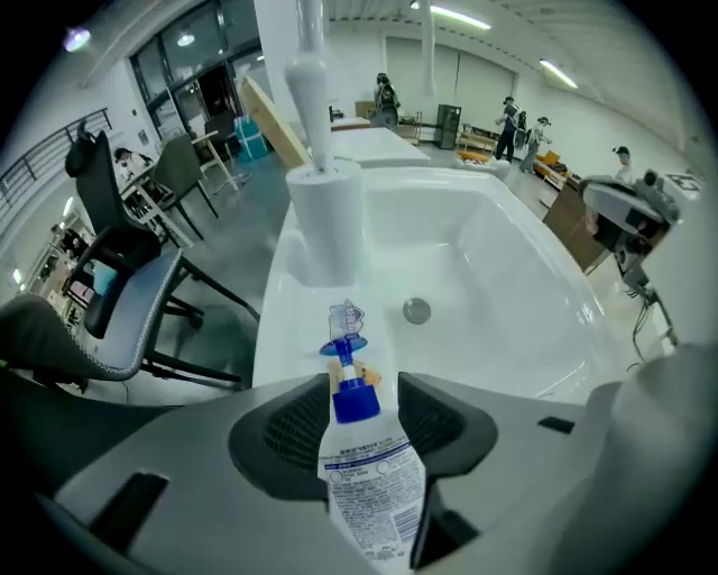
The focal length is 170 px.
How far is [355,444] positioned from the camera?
0.332ft

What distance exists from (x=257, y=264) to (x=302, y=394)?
102.1 cm

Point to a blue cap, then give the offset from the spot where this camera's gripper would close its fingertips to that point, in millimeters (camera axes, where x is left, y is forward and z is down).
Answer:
(357,403), offset (11, 0, 29)

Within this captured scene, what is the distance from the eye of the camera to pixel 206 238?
1.08 m

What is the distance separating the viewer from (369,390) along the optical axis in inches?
4.68

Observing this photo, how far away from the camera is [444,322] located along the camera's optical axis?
29.3cm

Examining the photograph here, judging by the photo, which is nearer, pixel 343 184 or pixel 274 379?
pixel 343 184

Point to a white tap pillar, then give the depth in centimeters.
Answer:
(327,219), 11.5 centimeters

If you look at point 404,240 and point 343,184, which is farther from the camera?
point 404,240

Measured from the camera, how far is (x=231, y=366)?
60.8 cm

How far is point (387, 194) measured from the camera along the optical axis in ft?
1.01

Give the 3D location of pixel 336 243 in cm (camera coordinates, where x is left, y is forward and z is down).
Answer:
(2.1, 13.4, -3.8)

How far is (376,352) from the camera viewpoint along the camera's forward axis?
0.485ft

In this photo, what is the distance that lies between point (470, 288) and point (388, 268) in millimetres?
182

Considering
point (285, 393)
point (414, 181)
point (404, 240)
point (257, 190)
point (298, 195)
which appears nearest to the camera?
point (285, 393)

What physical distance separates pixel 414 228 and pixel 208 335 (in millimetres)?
1007

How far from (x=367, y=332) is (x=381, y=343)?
17 millimetres

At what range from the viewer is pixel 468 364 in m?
0.25

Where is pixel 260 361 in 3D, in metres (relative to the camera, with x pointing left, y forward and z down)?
(0.081, 0.119, 0.057)
